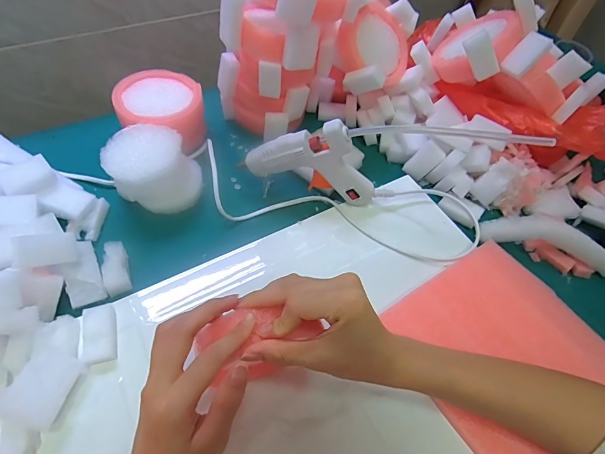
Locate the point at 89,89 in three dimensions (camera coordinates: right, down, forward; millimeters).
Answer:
(-337, -218, 590)

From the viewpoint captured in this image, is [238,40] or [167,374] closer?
[167,374]

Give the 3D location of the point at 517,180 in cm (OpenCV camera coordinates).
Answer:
(25.1, -5.4, 43.5)

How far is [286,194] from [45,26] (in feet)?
1.341

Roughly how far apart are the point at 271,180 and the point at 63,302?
25.1cm

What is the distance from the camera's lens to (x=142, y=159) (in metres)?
0.378

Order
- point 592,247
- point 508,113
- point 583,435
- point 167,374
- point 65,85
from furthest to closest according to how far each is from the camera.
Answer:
point 65,85
point 508,113
point 592,247
point 583,435
point 167,374

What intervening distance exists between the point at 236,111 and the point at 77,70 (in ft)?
0.907

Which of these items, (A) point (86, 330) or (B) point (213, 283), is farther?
(B) point (213, 283)

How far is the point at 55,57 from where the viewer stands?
548mm

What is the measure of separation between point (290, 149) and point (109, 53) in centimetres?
38.7

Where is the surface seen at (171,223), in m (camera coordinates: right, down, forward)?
(-0.148, -0.004, 0.420)

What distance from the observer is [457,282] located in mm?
378

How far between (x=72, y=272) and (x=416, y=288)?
13.01 inches

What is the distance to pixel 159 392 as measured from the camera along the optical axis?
0.224 m

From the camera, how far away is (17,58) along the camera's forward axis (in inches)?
20.91

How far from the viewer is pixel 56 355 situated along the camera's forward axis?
0.986 feet

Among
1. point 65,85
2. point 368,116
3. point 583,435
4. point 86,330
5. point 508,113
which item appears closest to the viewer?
point 583,435

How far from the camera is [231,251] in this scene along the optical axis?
40.3 cm

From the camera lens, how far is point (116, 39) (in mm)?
564

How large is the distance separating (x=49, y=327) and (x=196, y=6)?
20.27 inches

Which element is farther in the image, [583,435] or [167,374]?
[583,435]

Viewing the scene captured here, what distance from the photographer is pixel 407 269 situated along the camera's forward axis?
395 millimetres
